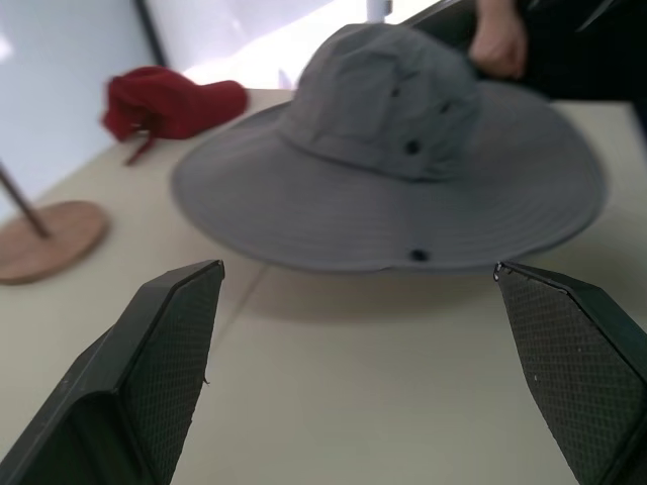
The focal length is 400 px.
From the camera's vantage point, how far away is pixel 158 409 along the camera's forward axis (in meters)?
0.066

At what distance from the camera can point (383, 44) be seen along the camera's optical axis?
9.18 inches

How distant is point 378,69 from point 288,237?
114mm

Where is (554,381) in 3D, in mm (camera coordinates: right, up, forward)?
(46, -27, 78)

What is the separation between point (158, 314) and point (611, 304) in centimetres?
8.0

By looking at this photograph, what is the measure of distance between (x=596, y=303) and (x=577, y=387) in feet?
0.051

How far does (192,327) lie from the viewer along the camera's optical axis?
0.079 meters

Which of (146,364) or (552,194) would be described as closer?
(146,364)

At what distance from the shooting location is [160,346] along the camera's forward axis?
0.066 metres

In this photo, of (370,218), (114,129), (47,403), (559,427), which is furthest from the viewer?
(114,129)

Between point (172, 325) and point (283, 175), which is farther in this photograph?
point (283, 175)

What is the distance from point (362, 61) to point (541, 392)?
0.209m

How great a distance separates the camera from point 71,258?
1.364ft

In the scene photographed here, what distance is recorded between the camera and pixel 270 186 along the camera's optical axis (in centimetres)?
25.9

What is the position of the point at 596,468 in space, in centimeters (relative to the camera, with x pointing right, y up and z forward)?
(4.6, -3.8, 6.6)

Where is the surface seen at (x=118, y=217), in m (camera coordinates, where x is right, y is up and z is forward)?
(-0.245, 0.032, 0.474)

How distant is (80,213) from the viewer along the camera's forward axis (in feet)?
1.566

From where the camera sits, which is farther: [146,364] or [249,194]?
[249,194]

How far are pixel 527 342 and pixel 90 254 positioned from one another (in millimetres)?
447

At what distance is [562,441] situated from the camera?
7.5cm

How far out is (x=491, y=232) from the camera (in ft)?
0.728

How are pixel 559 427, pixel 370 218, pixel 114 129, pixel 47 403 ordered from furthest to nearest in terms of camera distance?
pixel 114 129, pixel 370 218, pixel 559 427, pixel 47 403
